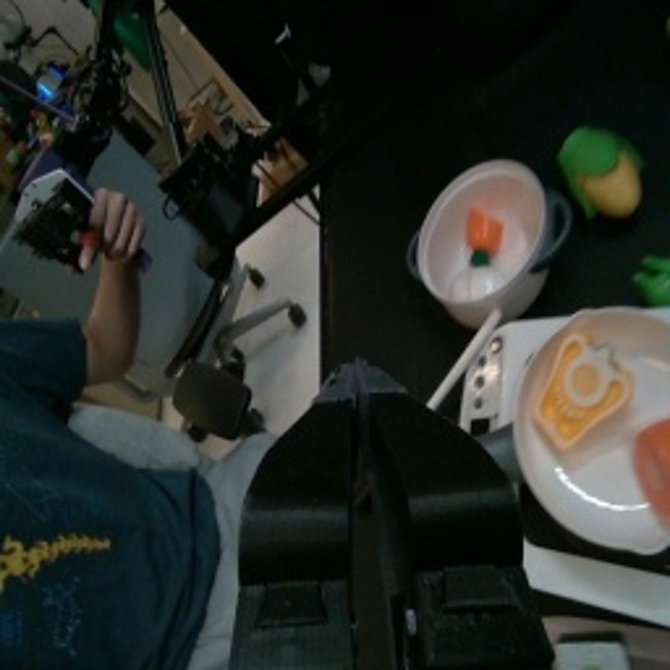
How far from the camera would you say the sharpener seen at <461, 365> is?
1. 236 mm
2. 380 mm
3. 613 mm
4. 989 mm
2.
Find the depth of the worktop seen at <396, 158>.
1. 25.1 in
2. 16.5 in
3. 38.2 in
1.
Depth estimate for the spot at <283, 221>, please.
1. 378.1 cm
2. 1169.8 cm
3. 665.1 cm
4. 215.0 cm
4.
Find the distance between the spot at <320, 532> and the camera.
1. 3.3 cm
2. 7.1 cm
2.
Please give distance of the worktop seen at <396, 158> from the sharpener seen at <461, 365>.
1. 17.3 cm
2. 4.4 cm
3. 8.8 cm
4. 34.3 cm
4.
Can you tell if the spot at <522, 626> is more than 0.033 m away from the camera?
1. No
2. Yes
2.
